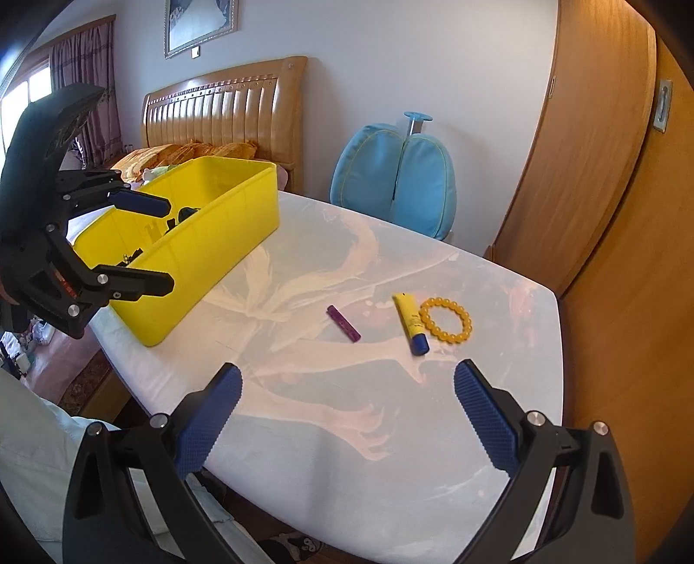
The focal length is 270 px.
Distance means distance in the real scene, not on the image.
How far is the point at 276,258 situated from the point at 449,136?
0.96 m

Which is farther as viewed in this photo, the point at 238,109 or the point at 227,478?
the point at 238,109

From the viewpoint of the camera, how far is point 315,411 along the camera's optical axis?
256 mm

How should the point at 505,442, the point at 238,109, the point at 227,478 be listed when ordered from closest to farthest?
the point at 505,442 < the point at 227,478 < the point at 238,109

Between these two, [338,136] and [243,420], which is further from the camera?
[338,136]

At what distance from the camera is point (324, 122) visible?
1.13 metres

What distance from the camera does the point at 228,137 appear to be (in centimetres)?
125.9

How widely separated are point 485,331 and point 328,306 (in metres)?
0.23

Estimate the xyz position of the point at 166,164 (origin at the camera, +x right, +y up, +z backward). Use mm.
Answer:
(-1074, 723, -1156)

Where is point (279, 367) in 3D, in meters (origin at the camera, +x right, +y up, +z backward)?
(-0.082, -0.091, -0.288)

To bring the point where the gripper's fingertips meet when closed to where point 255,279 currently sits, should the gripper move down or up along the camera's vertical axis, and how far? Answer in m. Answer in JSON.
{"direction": "up", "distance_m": 0.049}

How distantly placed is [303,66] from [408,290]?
1.23m

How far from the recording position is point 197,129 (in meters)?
1.31

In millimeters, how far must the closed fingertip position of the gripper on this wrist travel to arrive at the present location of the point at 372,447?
163

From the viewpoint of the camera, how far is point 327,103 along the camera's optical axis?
3.450 feet

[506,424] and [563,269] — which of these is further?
[563,269]

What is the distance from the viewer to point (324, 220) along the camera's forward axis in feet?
1.64

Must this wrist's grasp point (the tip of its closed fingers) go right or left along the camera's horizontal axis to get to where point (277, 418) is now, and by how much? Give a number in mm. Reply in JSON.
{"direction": "left", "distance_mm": 76}

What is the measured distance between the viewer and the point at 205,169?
46.6 centimetres

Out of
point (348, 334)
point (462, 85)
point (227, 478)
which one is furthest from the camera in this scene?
point (462, 85)

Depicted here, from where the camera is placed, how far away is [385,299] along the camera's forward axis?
373 millimetres

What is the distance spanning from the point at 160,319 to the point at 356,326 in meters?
0.26

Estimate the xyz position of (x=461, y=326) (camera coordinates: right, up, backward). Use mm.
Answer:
(155, -53, -345)

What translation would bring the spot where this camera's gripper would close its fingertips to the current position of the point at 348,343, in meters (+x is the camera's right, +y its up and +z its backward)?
(-0.004, -0.031, -0.189)

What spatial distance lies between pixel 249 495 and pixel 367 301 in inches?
11.17

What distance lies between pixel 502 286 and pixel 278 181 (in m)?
1.11

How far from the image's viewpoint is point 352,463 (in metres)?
0.22
